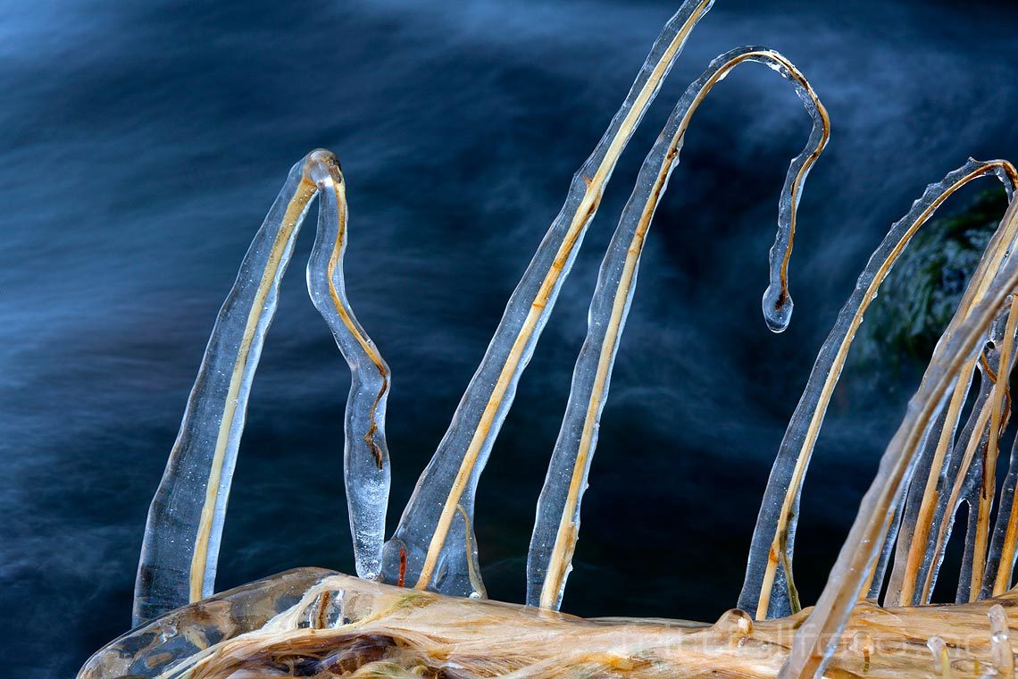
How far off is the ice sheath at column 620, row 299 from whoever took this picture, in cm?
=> 47.8cm
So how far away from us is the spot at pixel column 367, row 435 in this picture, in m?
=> 0.469m
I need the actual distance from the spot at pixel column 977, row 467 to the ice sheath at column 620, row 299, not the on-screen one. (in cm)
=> 13.8cm
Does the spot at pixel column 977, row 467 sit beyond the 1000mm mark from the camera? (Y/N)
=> N
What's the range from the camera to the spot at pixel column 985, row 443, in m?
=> 0.493m
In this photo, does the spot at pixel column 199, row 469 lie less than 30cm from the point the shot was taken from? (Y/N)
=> N
